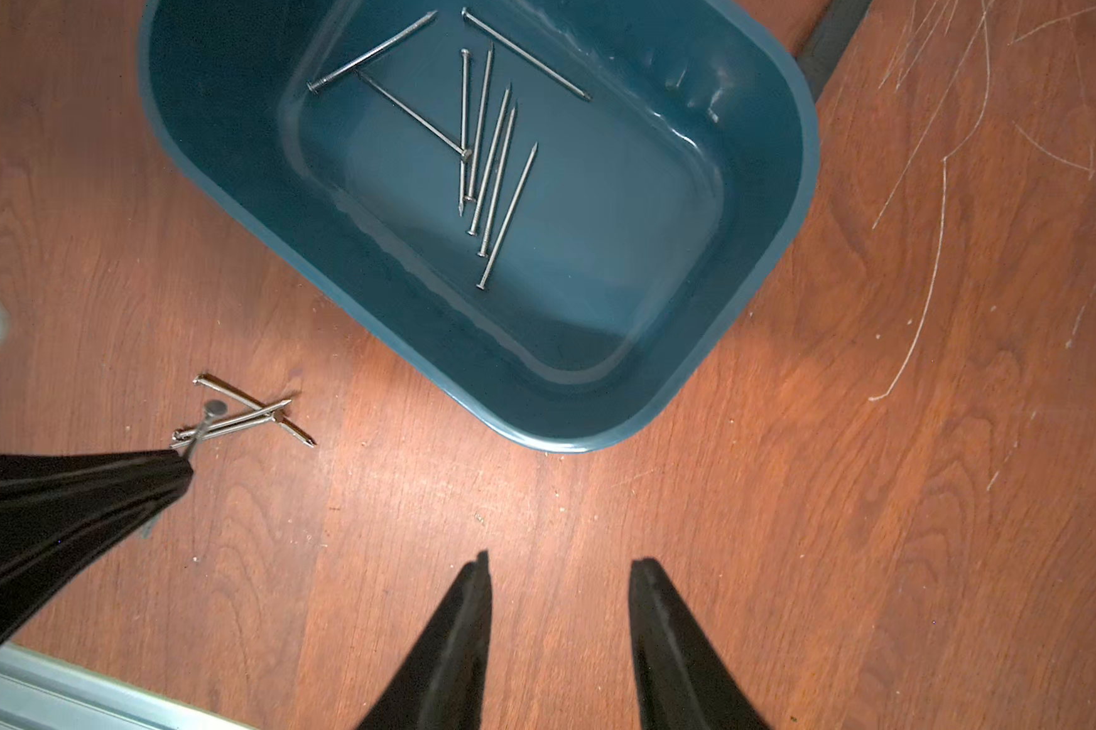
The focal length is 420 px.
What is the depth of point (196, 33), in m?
0.17
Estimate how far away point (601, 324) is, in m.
0.24
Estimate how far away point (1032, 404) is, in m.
0.24
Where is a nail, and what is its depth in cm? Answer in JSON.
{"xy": [377, 51], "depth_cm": 22.6}
